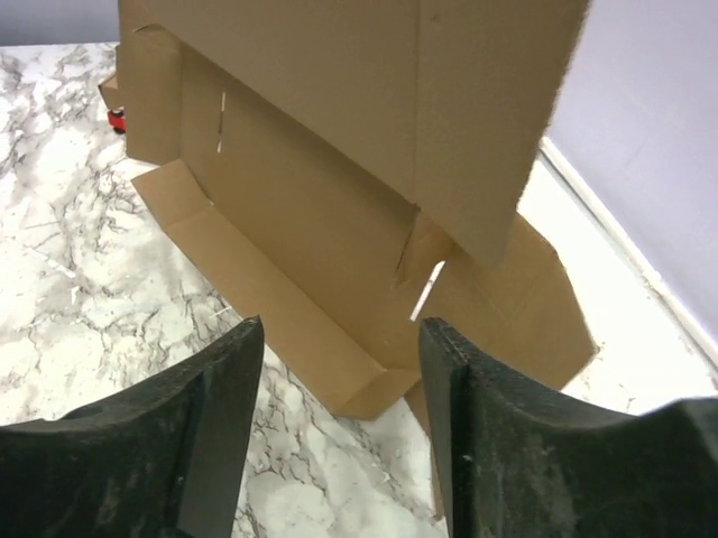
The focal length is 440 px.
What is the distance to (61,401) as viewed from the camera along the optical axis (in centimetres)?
32.5

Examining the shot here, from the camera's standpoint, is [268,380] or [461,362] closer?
[461,362]

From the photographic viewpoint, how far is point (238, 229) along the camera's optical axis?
44.4 centimetres

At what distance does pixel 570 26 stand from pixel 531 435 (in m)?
0.101

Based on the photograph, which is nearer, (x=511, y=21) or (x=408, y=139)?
(x=511, y=21)

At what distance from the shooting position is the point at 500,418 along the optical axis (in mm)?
69

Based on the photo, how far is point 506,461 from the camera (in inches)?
2.58

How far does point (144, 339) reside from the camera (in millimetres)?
362

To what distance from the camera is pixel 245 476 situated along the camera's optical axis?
303 millimetres

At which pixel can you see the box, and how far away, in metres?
(315,201), 0.336 metres

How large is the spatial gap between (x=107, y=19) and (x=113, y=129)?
278 millimetres

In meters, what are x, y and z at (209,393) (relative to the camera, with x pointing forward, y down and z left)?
(0.092, 0.026, 0.032)

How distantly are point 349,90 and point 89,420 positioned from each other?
0.185 m

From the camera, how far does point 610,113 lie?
49.5 centimetres

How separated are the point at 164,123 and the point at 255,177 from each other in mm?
145

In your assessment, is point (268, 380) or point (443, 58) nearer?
point (443, 58)

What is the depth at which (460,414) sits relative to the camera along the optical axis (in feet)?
0.307

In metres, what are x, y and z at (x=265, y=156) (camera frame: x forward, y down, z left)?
(0.364, -0.095, 0.079)
